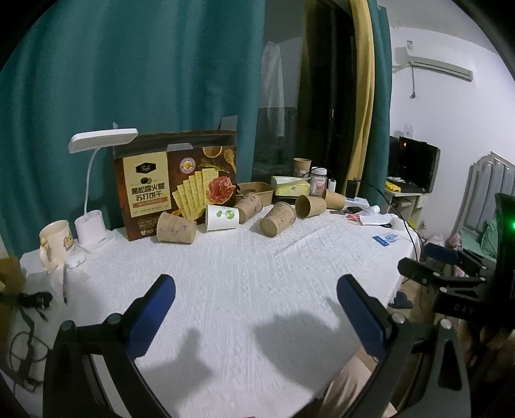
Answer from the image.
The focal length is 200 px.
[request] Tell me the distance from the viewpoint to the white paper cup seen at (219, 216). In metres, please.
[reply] 0.498 m
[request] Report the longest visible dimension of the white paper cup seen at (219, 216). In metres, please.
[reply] 0.087 m
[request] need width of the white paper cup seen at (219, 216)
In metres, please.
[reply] 0.059 m
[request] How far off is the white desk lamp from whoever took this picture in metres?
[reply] 0.383 m
